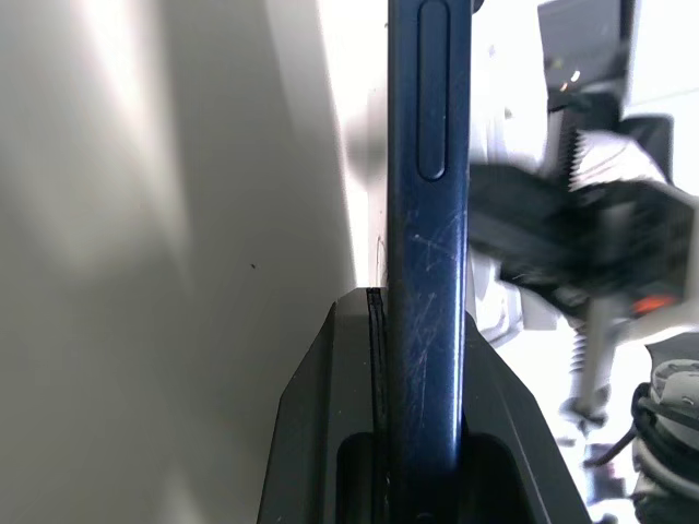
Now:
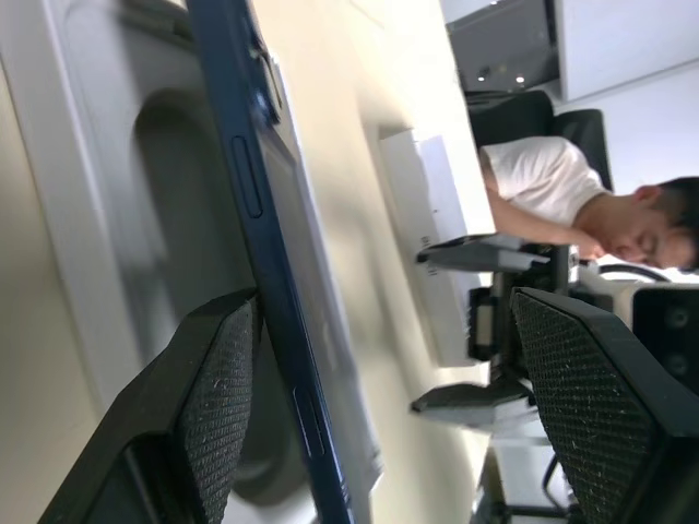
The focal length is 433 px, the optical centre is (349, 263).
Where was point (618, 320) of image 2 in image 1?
on the gripper
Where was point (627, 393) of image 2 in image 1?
on the gripper
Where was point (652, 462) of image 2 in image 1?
on the gripper
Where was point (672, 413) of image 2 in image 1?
on the gripper
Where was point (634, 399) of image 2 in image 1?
on the gripper
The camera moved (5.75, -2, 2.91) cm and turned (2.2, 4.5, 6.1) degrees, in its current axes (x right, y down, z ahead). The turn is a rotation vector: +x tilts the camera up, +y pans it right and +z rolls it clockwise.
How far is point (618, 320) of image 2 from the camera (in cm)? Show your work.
Match in image 1: it moves with the camera, so can't triangulate
Depth ≈ 7.5 cm
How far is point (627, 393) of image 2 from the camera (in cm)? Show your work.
Match in image 1: it moves with the camera, so can't triangulate
Depth ≈ 6.2 cm
